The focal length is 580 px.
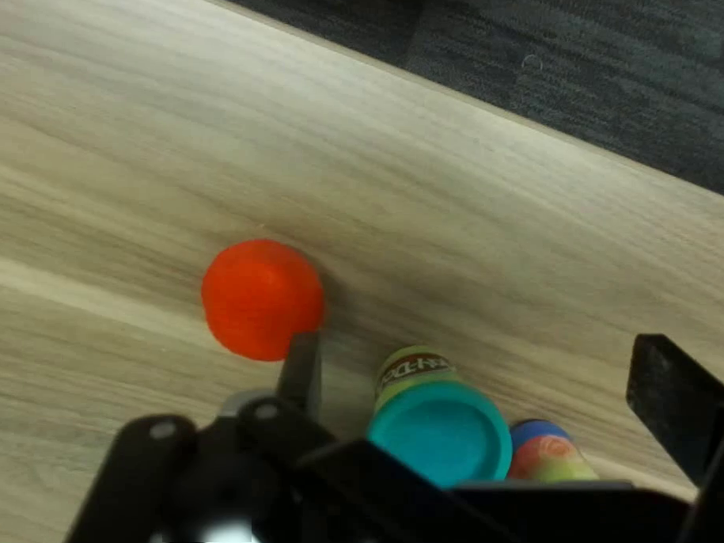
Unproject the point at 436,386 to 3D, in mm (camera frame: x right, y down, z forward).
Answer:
(25, 39, 194)

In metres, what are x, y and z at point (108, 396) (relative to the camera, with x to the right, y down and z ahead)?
(-0.107, 0.052, 0.245)

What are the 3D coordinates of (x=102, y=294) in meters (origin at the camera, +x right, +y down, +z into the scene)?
(-0.104, 0.009, 0.233)

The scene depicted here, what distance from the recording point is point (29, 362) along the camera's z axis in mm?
240

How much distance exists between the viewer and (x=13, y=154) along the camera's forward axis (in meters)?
0.22

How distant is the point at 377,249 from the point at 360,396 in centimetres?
6.6

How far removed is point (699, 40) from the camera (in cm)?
103.8

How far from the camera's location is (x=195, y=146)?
22.0 cm

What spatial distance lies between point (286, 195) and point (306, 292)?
0.05 metres

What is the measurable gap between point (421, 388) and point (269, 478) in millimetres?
95

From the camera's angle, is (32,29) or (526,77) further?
(526,77)

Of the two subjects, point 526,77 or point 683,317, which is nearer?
point 683,317

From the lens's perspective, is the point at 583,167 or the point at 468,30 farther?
the point at 468,30

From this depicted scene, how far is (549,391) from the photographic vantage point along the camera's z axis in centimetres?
25.4

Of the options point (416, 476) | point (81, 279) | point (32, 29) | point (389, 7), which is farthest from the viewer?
point (389, 7)

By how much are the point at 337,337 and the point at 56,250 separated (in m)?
0.12

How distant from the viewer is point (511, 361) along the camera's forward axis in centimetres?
25.0

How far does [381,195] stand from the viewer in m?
0.23

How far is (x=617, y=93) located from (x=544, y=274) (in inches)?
37.88

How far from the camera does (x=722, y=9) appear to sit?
1.02m

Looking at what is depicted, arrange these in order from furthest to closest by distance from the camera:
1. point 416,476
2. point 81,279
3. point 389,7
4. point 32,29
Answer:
1. point 389,7
2. point 81,279
3. point 32,29
4. point 416,476

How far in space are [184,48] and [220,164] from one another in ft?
0.14

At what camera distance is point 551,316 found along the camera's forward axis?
0.804 feet
